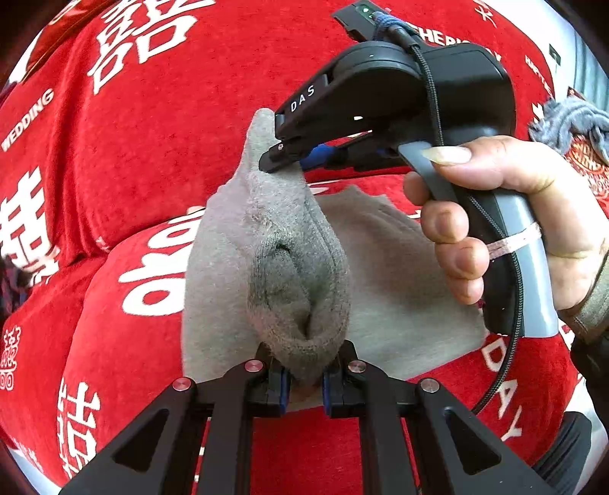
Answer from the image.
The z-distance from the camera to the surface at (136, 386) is 17 centimetres.
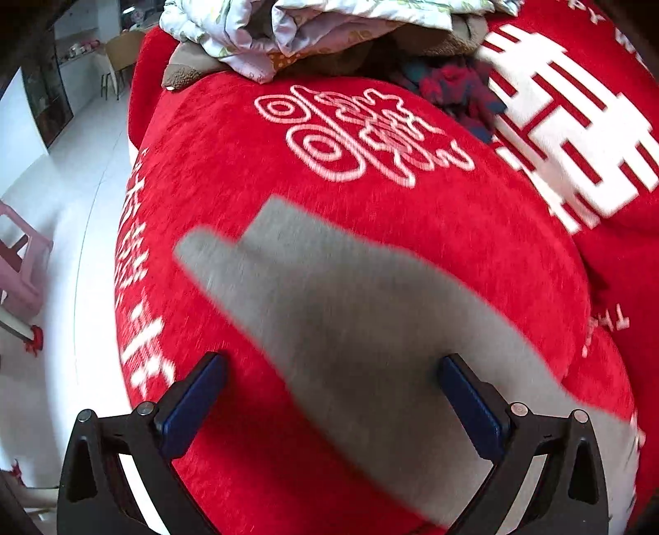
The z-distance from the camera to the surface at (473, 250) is 15 centimetres.
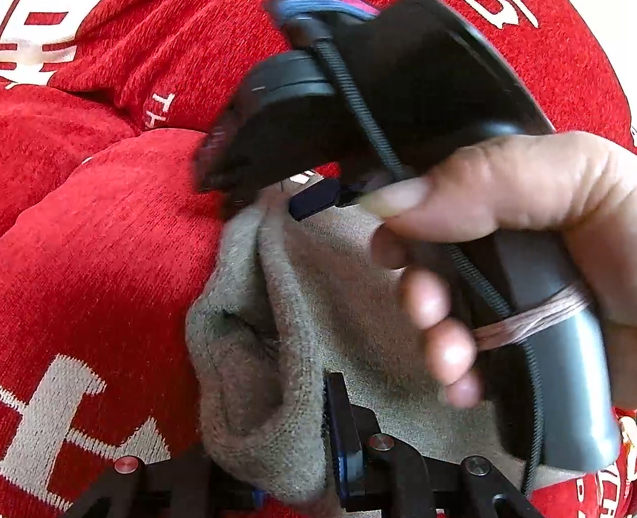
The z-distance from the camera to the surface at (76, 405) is 8 centimetres.
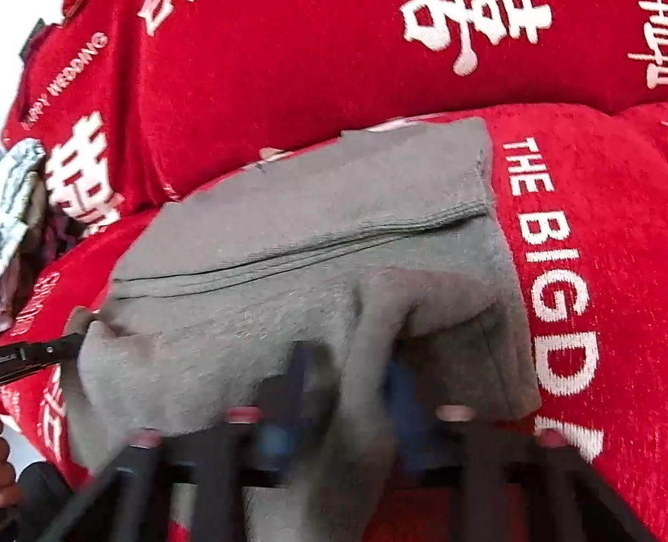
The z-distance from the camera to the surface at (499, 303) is 14 centimetres.
